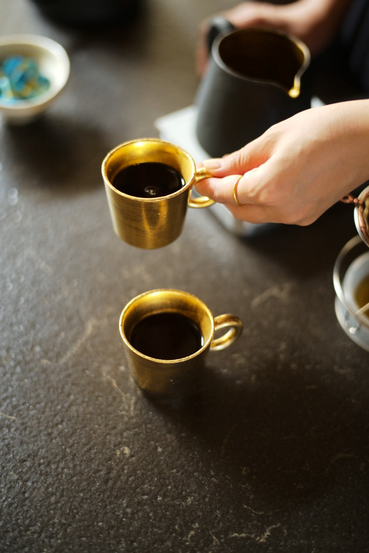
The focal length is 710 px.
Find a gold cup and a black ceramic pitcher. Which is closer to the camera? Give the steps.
Gold cup: at (175, 368), depth ≈ 45.7 cm
Black ceramic pitcher: at (248, 86), depth ≈ 53.8 cm
Compare the depths: 45.7 < 53.8
Answer: gold cup
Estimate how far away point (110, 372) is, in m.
0.53
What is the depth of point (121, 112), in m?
0.69
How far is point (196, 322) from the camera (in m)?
0.50
